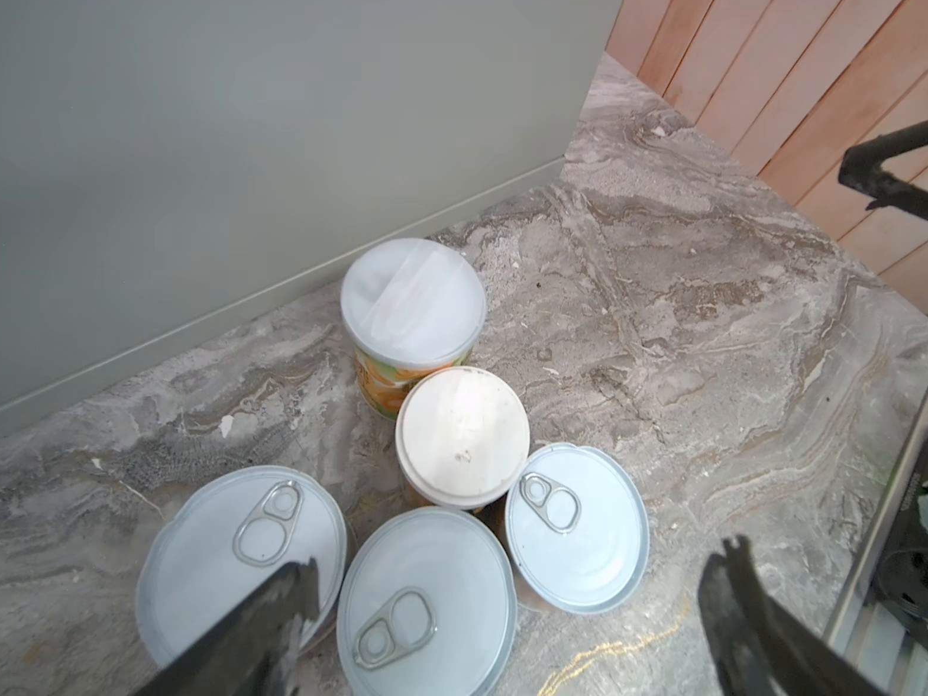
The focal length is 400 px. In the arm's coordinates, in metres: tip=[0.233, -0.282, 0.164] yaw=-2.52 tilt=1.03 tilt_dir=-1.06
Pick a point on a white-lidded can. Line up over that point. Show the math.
White-lidded can: pixel (262, 517)
Spot straight below the gripper: (455, 598)
Error right in the picture: about -0.085 m
Error up in the picture: about 0.029 m
Picture right, in the arm's axes = (cos(yaw), sin(yaw)) = (cos(-2.52), sin(-2.52)) = (-0.813, -0.582)
Picture up, in the arm's axes = (-sin(yaw), cos(yaw)) = (0.582, -0.813)
Move = error right * picture right + error up * picture up = -0.085 * (-0.813, -0.582) + 0.029 * (0.582, -0.813) = (0.086, 0.026) m
Goal = tip + move = (0.233, -0.282) + (0.086, 0.026) = (0.319, -0.256) m
Distance to move = sqrt(0.086^2 + 0.026^2) = 0.090 m
Lined up to begin with (within 0.02 m)? 0.090 >= 0.02, so no
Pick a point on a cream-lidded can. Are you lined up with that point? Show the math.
Cream-lidded can: pixel (412, 295)
Spot straight below the gripper: (455, 598)
Error right in the picture: about -0.033 m
Error up in the picture: about 0.127 m
Picture right, in the arm's axes = (cos(yaw), sin(yaw)) = (cos(-2.52), sin(-2.52)) = (-0.813, -0.582)
Picture up, in the arm's axes = (-sin(yaw), cos(yaw)) = (0.582, -0.813)
Move = error right * picture right + error up * picture up = -0.033 * (-0.813, -0.582) + 0.127 * (0.582, -0.813) = (0.101, -0.084) m
Goal = tip + move = (0.233, -0.282) + (0.101, -0.084) = (0.334, -0.366) m
Distance to move = sqrt(0.101^2 + (-0.084)^2) = 0.131 m
Lined up (within 0.02 m)? 0.131 >= 0.02, so no
